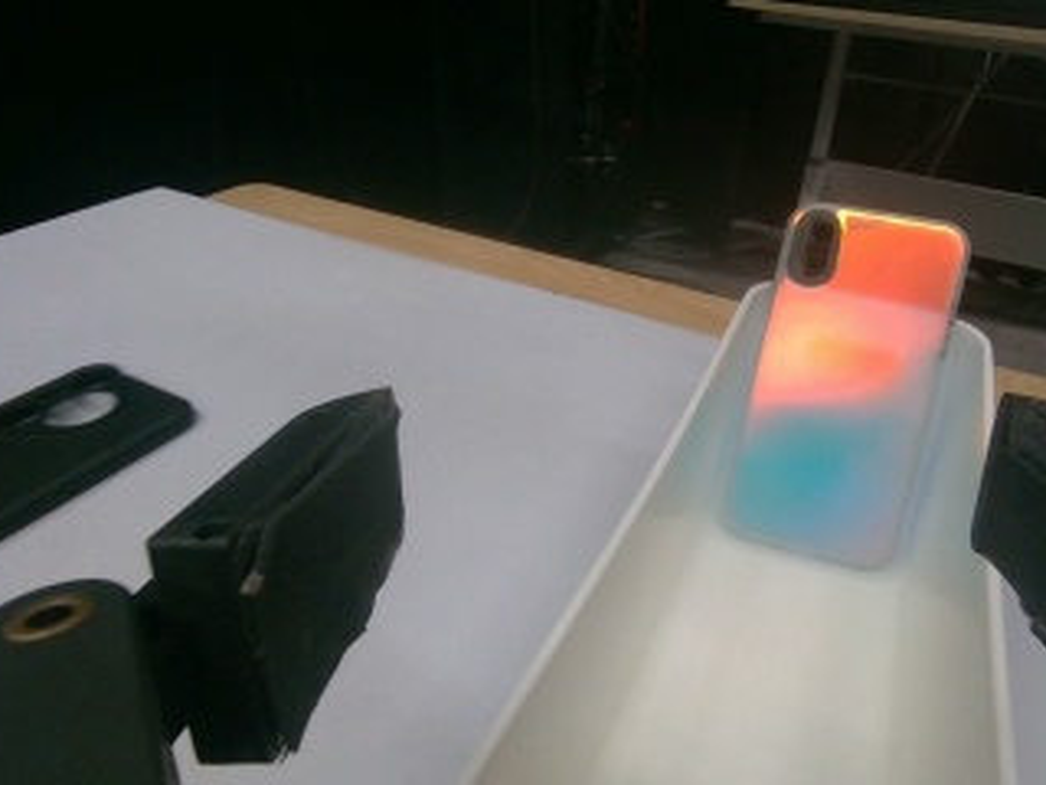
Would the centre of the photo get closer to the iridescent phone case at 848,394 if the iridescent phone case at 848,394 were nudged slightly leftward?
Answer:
yes
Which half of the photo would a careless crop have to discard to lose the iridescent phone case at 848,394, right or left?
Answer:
right
